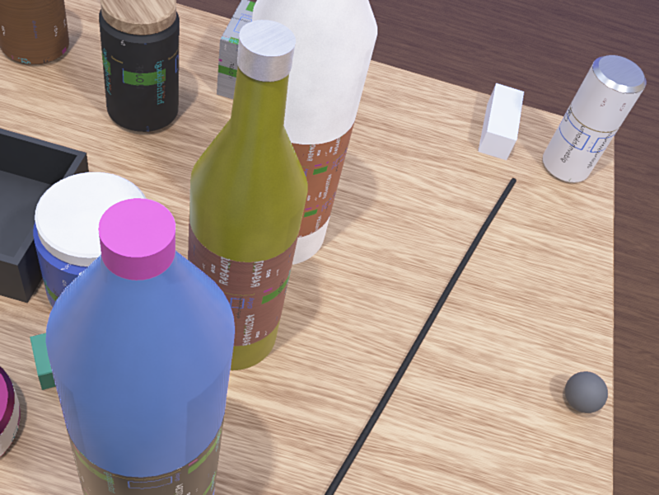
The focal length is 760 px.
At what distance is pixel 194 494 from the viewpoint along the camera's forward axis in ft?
1.505

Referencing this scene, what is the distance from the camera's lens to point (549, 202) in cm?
79.5

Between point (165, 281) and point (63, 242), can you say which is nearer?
point (165, 281)

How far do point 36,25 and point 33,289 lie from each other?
0.931 ft

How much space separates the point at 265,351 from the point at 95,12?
0.471m

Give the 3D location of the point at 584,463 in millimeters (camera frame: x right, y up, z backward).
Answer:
(207, -175, -621)

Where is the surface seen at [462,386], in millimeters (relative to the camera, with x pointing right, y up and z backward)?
(112, -117, -645)

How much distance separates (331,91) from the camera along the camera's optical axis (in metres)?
0.531

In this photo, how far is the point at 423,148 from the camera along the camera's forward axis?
0.813 meters

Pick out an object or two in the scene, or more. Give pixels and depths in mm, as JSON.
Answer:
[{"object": "can", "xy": [593, 117], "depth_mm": 744}, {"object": "bottle", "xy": [251, 195], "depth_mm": 462}, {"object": "block", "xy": [501, 122], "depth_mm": 812}, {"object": "ball", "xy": [586, 392], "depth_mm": 625}]

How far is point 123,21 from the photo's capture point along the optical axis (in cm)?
65.5

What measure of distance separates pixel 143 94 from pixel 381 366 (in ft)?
1.096

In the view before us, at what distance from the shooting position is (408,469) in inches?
23.34

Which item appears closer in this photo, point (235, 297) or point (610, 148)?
point (235, 297)

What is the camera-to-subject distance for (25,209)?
67.7 centimetres

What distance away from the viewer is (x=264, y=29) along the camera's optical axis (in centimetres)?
40.9

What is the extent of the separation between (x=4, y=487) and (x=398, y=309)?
343 mm

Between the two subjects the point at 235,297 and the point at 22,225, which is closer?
the point at 235,297
